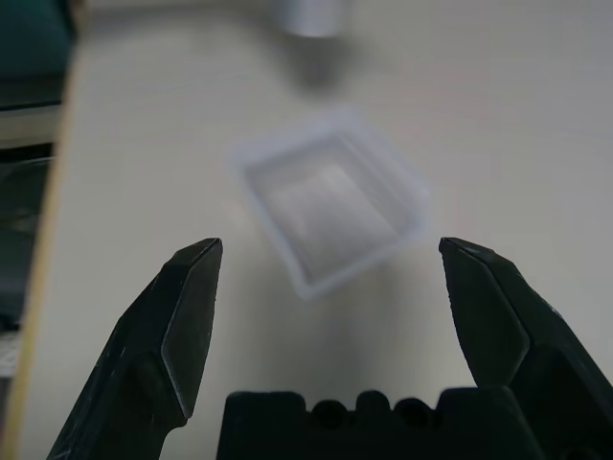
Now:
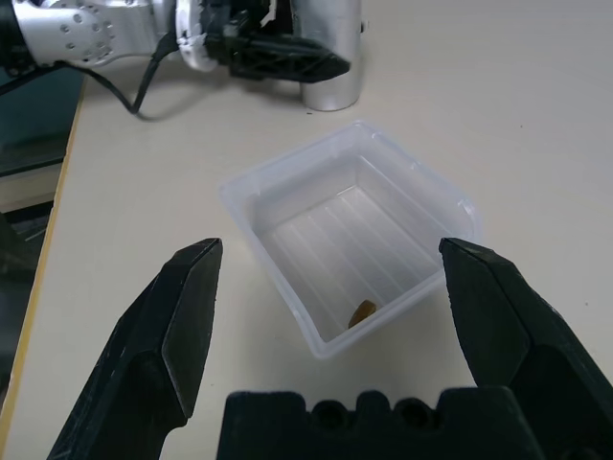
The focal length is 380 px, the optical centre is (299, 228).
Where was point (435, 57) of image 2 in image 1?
[413, 55]
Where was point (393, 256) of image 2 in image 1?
[364, 224]
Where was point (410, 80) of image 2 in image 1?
[390, 75]
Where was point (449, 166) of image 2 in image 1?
[416, 154]
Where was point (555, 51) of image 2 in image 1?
[513, 63]
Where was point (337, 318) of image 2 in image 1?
[317, 269]
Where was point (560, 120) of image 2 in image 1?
[509, 125]
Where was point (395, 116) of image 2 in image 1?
[374, 106]
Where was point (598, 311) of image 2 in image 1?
hidden
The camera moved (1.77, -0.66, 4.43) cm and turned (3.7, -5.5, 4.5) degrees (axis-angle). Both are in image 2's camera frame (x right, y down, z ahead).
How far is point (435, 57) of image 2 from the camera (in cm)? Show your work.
In image 1: (413, 55)
Lens distortion: small
Corrected for the turn = (413, 55) rotated by (-3.7, 5.5, -4.5) degrees = (437, 69)
Disparity in y = 69 − 57 = 12 px
Pixels from centre = 69 − 228 = -159 px
Depth = (focal length × move down − pixels from centre × move ahead) / disparity = (380 × (-0.66) − (-159) × 4.43) / 12 = (-250.8 − (-704.37)) / 12 = 453.57 / 12 = 37.8 cm
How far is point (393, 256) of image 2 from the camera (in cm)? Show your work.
In image 1: (364, 224)
Lens distortion: small
Corrected for the turn = (364, 224) rotated by (-3.7, 5.5, -4.5) degrees = (403, 242)
Disparity in y = 242 − 256 = -14 px
Pixels from centre = 242 − 228 = 14 px
Depth = (focal length × move down − pixels from centre × move ahead) / disparity = (380 × (-0.66) − 14 × 4.43) / (-14) = (-250.8 − 62.02) / (-14) = -312.82 / (-14) = 22.3 cm
